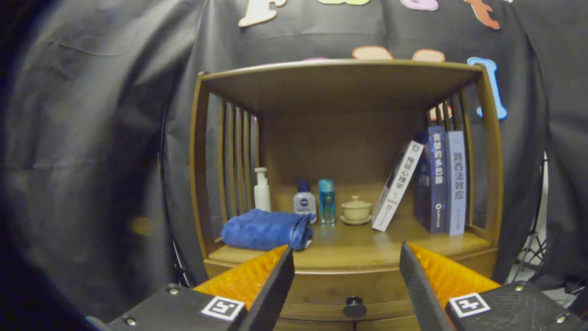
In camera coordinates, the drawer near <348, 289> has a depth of 319 mm.
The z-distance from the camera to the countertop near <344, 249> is 417 mm.
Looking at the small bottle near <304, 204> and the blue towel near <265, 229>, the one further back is the small bottle.
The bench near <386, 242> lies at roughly 422 mm from the camera.
